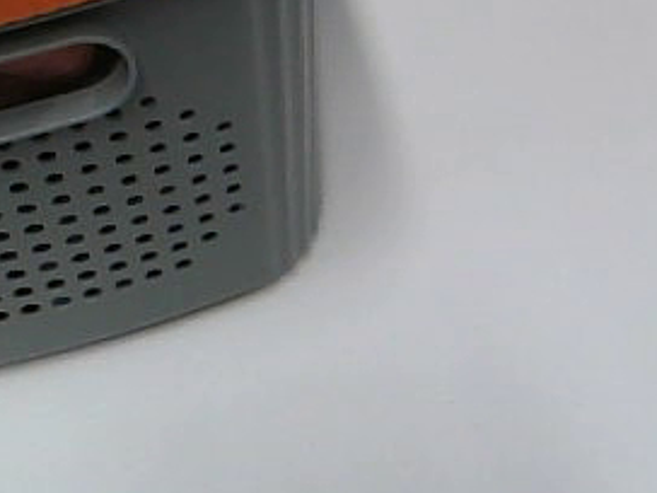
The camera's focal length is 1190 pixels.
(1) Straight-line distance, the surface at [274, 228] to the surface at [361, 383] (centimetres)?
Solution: 6.1 centimetres.
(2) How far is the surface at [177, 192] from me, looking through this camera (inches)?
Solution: 14.5 inches.
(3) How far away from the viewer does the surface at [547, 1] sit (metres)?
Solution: 0.525 metres.
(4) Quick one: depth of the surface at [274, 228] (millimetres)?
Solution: 408 millimetres.
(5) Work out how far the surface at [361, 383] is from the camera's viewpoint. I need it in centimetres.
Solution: 41.5 centimetres.
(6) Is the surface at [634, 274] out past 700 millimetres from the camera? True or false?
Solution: False.
